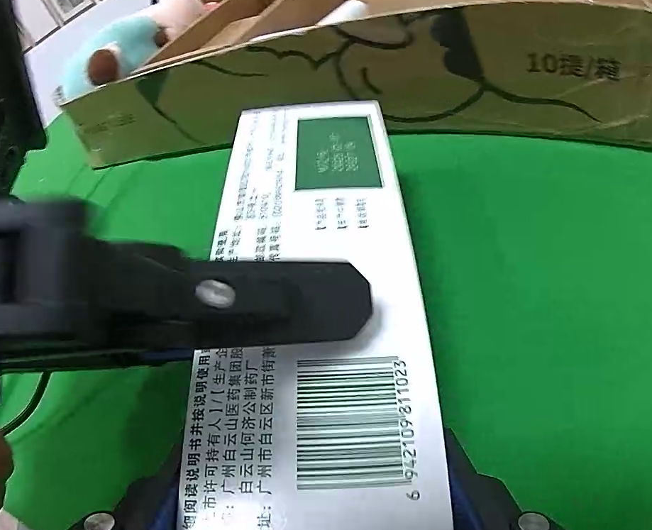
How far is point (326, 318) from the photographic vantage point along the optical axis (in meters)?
0.096

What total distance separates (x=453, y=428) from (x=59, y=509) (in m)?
0.156

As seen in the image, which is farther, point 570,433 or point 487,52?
point 487,52

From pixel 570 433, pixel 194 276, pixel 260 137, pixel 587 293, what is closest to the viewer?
pixel 194 276

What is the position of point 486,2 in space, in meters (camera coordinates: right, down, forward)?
(0.067, -0.113, 0.153)

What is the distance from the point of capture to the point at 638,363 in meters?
0.110

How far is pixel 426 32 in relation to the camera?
17.5 centimetres

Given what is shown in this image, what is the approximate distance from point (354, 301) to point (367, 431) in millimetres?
29

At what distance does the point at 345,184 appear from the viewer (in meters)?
0.144

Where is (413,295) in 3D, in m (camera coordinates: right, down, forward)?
(0.023, 0.008, 0.112)

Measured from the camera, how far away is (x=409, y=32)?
0.178 meters

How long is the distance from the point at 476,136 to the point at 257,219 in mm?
129

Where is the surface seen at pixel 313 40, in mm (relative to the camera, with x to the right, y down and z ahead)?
(-5, -110, 195)

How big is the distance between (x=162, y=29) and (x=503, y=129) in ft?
0.872

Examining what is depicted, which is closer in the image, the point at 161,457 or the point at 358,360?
the point at 358,360

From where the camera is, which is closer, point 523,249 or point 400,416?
point 400,416

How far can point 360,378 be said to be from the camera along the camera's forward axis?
3.82 inches

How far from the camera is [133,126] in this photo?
27.7 cm

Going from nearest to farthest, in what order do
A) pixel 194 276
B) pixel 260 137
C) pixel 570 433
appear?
pixel 194 276 < pixel 570 433 < pixel 260 137

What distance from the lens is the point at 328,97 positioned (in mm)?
221

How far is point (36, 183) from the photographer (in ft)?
1.249

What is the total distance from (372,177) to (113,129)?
0.228 meters

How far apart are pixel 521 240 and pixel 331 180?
7.4cm
